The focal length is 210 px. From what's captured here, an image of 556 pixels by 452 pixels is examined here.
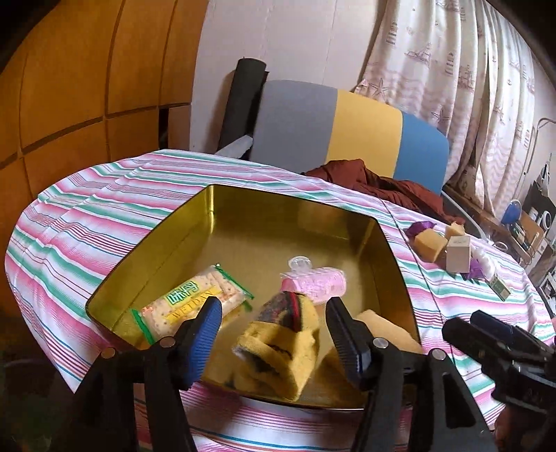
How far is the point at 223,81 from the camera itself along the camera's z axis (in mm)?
1024

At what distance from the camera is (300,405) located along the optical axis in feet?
0.312

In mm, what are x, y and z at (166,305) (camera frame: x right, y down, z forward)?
(-93, 55, 165)

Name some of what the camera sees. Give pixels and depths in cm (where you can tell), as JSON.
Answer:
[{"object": "gold tin", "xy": [289, 226], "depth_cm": 33.7}, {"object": "yellow patterned sock", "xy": [278, 344], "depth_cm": 12.6}, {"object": "tan sponge", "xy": [386, 330], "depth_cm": 12.0}, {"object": "pink packet", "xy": [316, 283], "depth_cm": 20.0}, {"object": "cracker packet", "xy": [195, 306]}, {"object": "green carton", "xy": [499, 287]}]

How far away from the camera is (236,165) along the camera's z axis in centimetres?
54.4

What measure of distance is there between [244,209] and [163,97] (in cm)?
96.9

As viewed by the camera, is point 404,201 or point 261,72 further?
point 261,72

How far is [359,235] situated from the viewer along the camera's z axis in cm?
32.0

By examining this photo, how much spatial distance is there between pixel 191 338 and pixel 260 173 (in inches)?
18.87

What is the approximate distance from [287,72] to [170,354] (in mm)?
1355

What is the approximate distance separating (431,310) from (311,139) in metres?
0.929

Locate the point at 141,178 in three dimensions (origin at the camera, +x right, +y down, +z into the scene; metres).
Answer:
(-0.318, -0.155, 0.431)

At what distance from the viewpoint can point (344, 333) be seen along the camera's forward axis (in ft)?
0.272

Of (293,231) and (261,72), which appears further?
(261,72)

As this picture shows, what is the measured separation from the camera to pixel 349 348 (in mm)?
74

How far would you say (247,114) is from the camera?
39.18 inches

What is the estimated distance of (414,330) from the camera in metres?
0.146
